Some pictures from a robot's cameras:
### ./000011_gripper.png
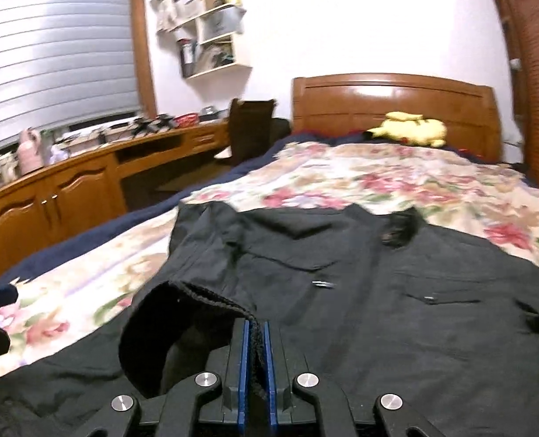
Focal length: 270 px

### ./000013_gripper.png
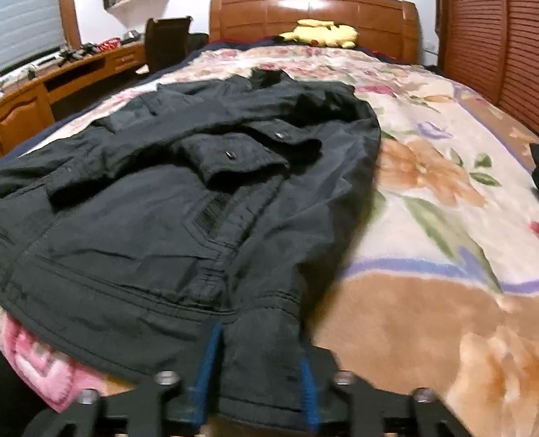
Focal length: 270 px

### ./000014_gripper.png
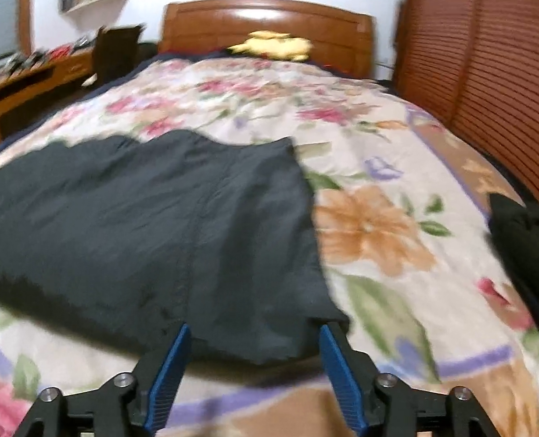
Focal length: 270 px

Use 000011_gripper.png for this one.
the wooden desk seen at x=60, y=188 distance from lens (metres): 1.1
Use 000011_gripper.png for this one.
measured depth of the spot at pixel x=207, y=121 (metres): 2.2
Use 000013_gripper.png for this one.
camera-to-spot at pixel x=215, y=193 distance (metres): 0.2
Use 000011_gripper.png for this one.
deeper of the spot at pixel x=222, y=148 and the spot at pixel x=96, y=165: spot at pixel x=222, y=148
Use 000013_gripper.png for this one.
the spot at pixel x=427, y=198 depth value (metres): 0.2
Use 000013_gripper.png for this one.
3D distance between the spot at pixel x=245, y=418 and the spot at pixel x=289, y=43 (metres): 2.0
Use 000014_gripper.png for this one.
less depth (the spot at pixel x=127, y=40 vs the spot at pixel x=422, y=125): spot at pixel x=422, y=125
